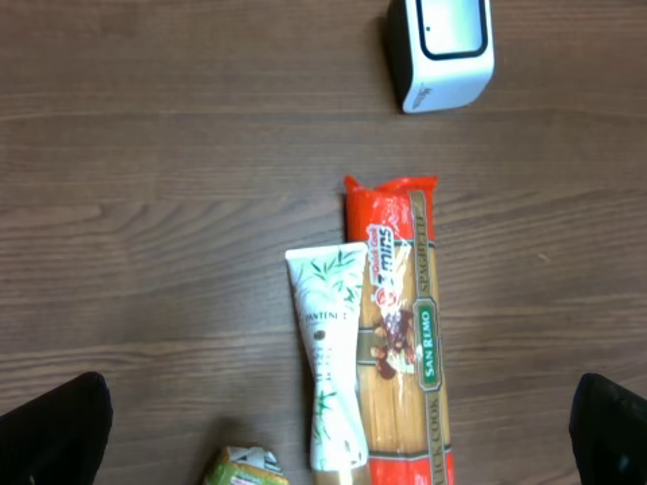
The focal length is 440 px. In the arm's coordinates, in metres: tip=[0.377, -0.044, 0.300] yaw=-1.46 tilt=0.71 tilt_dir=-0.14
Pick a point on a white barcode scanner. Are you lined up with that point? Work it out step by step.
White barcode scanner: pixel (437, 28)
Where the gripper would land if it went straight down: (257, 355)
Gap right in the picture: about 0.150 m
Gap up in the picture: about 0.303 m
Picture right, in the arm's axes = (cos(yaw), sin(yaw)) = (cos(-1.46), sin(-1.46)) = (0.111, -0.994)
Picture up, in the arm's axes = (-sin(yaw), cos(yaw)) = (0.994, 0.111)
Move = gap right * picture right + gap up * picture up = 0.150 * (0.111, -0.994) + 0.303 * (0.994, 0.111) = (0.318, -0.115) m
New position = tip + move = (0.377, -0.044) + (0.318, -0.115) = (0.695, -0.159) m
Length of the move = sqrt(0.318^2 + (-0.115)^2) = 0.338 m
Lined up (within 0.02 m)? 0.338 >= 0.02, so no
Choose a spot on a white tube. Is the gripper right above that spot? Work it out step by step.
White tube: pixel (326, 268)
Where the gripper would land if it went straight down: (257, 355)
Gap right in the picture: about 0.056 m
Gap up in the picture: about 0.076 m
Picture right, in the arm's axes = (cos(yaw), sin(yaw)) = (cos(-1.46), sin(-1.46)) = (0.111, -0.994)
Picture up, in the arm's axes = (-sin(yaw), cos(yaw)) = (0.994, 0.111)
Move = gap right * picture right + gap up * picture up = 0.056 * (0.111, -0.994) + 0.076 * (0.994, 0.111) = (0.082, -0.047) m
New position = tip + move = (0.377, -0.044) + (0.082, -0.047) = (0.459, -0.091) m
Length of the move = sqrt(0.082^2 + (-0.047)^2) = 0.095 m
Lined up (within 0.02 m)? 0.095 >= 0.02, so no
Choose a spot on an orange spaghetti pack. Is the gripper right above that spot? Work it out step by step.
Orange spaghetti pack: pixel (390, 209)
Where the gripper would land if it went straight down: (257, 355)
Gap right in the picture: about 0.112 m
Gap up in the picture: about 0.132 m
Picture right, in the arm's axes = (cos(yaw), sin(yaw)) = (cos(-1.46), sin(-1.46)) = (0.111, -0.994)
Picture up, in the arm's axes = (-sin(yaw), cos(yaw)) = (0.994, 0.111)
Move = gap right * picture right + gap up * picture up = 0.112 * (0.111, -0.994) + 0.132 * (0.994, 0.111) = (0.144, -0.097) m
New position = tip + move = (0.377, -0.044) + (0.144, -0.097) = (0.521, -0.141) m
Length of the move = sqrt(0.144^2 + (-0.097)^2) = 0.174 m
Lined up (within 0.02 m)? 0.174 >= 0.02, so no
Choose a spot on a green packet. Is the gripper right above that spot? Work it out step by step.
Green packet: pixel (245, 465)
Where the gripper would land if it went straight down: (257, 355)
Gap right in the picture: about -0.007 m
Gap up in the picture: about -0.081 m
Picture right, in the arm's axes = (cos(yaw), sin(yaw)) = (cos(-1.46), sin(-1.46)) = (0.111, -0.994)
Picture up, in the arm's axes = (-sin(yaw), cos(yaw)) = (0.994, 0.111)
Move = gap right * picture right + gap up * picture up = -0.007 * (0.111, -0.994) + (-0.081) * (0.994, 0.111) = (-0.081, -0.002) m
New position = tip + move = (0.377, -0.044) + (-0.081, -0.002) = (0.296, -0.046) m
Length of the move = sqrt((-0.081)^2 + (-0.002)^2) = 0.081 m
Lined up (within 0.02 m)? 0.081 >= 0.02, so no
